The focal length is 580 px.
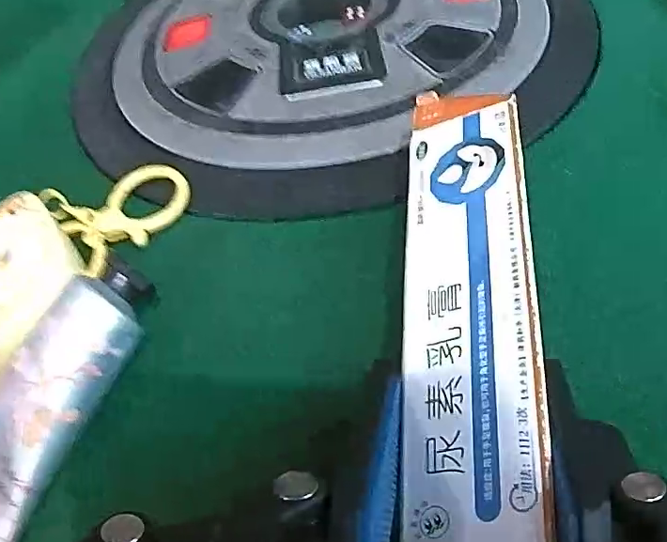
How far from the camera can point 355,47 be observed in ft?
0.696

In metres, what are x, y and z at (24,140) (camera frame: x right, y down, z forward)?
(-0.135, -0.051, 0.217)

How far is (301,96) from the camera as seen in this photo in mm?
199

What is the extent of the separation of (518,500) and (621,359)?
0.192 feet

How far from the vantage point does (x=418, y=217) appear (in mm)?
136

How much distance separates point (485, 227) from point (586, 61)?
0.114 metres

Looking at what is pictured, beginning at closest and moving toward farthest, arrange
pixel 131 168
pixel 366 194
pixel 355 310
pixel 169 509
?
1. pixel 169 509
2. pixel 355 310
3. pixel 366 194
4. pixel 131 168

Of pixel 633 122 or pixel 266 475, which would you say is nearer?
pixel 266 475

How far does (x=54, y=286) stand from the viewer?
0.477 feet

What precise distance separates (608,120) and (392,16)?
0.331ft

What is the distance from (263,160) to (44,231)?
0.242 ft

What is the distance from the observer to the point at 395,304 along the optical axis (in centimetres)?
14.9

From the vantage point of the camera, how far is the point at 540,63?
19.4 cm

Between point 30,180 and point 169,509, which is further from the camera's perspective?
point 30,180

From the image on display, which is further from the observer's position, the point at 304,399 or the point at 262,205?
the point at 262,205

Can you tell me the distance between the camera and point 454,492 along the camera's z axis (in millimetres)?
95

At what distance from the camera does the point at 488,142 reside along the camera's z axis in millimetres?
139

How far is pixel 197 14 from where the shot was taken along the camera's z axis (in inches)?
9.73

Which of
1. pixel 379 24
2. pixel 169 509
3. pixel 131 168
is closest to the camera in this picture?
pixel 169 509

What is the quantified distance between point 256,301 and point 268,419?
3.4cm

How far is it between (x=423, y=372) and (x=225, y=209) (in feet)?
0.292

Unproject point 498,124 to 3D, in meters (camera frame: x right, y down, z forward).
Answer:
(0.042, -0.038, 0.140)

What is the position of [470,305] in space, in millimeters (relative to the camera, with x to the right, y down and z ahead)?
(28, 7, 117)
